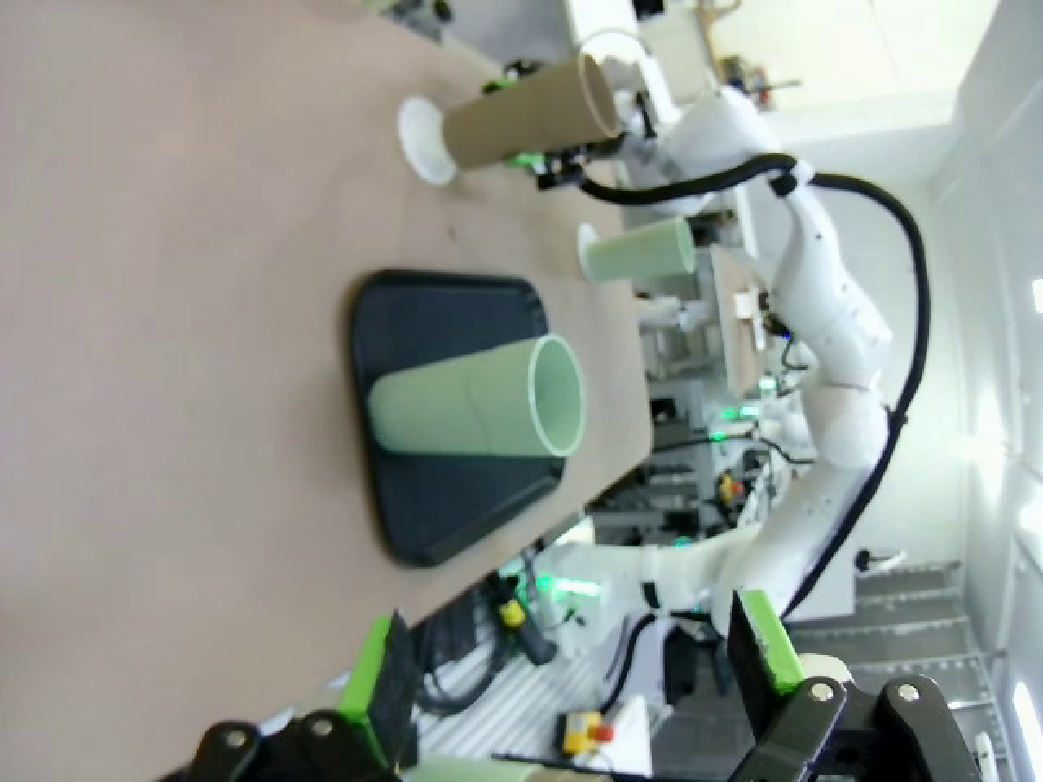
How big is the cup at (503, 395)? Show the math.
Physical span ~ 17.2 cm
Edges: (369, 395), (584, 395)
Apparent span = 584 - 369 = 215 px
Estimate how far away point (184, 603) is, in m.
0.312
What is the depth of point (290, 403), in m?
0.408
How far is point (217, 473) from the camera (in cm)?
34.7
